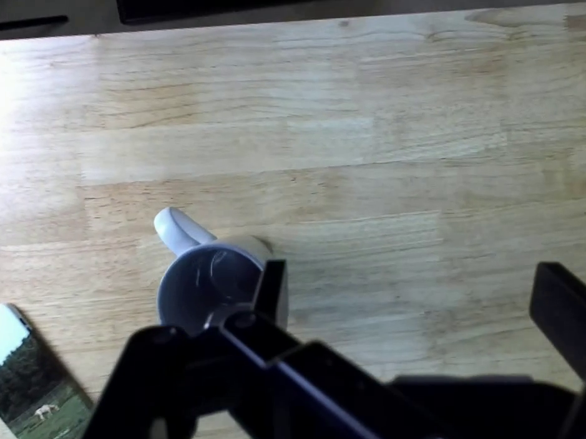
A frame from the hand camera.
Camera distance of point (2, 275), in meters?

Around 0.463 meters

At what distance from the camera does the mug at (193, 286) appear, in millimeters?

Around 398 millimeters

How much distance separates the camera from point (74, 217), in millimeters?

Around 457 millimeters

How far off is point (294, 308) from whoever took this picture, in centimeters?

Around 46.0 centimeters

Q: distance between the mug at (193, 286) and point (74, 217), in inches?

Around 5.9 inches

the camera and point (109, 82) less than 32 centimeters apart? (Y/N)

N

